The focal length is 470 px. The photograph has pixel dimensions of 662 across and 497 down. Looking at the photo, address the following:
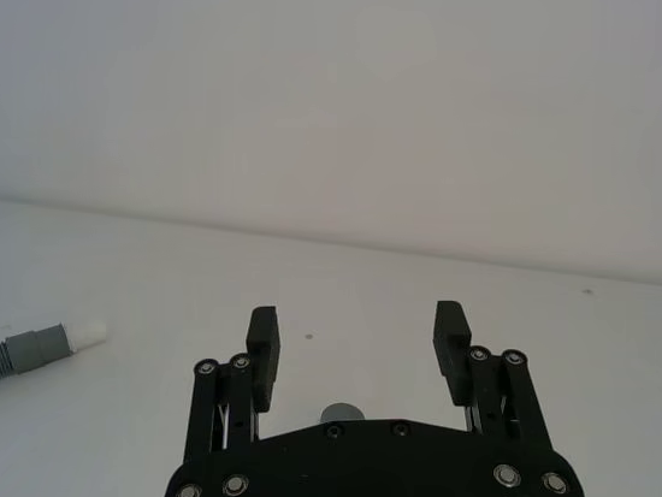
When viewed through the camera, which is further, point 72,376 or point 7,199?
point 7,199

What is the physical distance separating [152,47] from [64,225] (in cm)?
23.2

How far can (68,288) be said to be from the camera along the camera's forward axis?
0.45 m

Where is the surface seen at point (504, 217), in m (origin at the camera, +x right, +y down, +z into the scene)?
(0.163, -0.029, 0.441)

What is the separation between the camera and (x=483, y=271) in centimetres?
45.7

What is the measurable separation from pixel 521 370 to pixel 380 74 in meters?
0.33

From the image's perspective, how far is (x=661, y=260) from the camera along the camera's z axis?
0.41m

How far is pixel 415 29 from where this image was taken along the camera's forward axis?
0.38 metres

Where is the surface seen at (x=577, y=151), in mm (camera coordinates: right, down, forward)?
(204, -81, 388)

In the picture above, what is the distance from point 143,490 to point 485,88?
1.234 ft

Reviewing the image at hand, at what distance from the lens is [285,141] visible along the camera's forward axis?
0.47m

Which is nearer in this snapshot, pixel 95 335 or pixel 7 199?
pixel 95 335

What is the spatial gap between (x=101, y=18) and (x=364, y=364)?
0.40 m

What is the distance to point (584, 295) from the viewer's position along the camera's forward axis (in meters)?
0.41

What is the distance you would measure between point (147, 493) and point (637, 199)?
0.42 metres

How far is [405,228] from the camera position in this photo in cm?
48.3

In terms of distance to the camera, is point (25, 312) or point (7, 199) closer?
point (25, 312)

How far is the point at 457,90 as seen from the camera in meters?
0.40

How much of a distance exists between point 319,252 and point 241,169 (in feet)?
0.40

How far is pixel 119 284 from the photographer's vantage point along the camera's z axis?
448mm

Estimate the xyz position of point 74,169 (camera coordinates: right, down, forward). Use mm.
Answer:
(-301, -93, 559)
